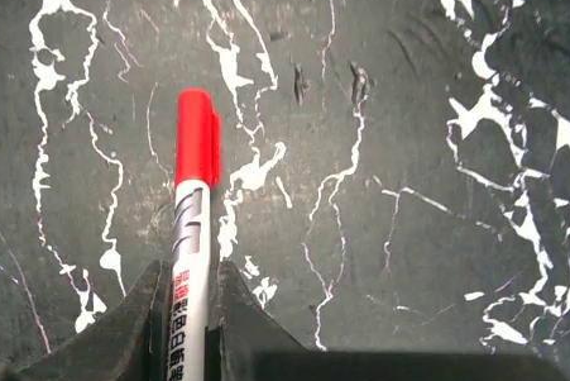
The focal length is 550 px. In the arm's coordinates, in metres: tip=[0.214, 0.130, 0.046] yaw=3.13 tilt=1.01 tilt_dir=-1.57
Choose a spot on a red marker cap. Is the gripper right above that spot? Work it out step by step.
Red marker cap: pixel (199, 122)
Where the gripper would land: (191, 274)
Offset right in the picture ≈ 0.001 m
Offset up in the picture ≈ 0.048 m
Picture right, in the arm's axes = (cos(yaw), sin(yaw)) = (cos(3.13), sin(3.13)) = (-1.000, 0.012)
Picture up, in the arm's axes = (-sin(yaw), cos(yaw)) = (-0.012, -1.000)
Move = offset right × picture right + offset up × picture up = 0.001 × (-1.000, 0.012) + 0.048 × (-0.012, -1.000) = (-0.002, -0.048) m
Target = tip + move = (0.214, 0.130) + (-0.002, -0.048) = (0.212, 0.082) m
Distance to move = √((-0.002)² + (-0.048)²) = 0.048 m
Lined up (within 0.02 m)? 0.048 ≥ 0.02, so no
